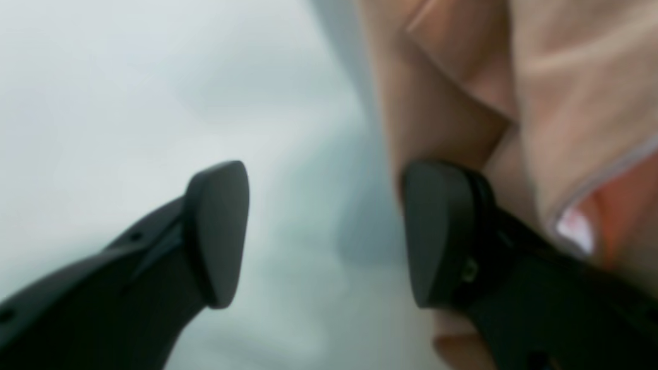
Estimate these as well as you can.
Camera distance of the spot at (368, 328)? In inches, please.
That's 5.0 inches.
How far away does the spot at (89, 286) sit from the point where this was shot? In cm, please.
Depth: 5.7 centimetres.
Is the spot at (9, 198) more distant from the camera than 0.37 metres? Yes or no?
No
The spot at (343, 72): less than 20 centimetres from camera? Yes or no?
Yes
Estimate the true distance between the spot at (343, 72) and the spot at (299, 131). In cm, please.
~2.7 centimetres
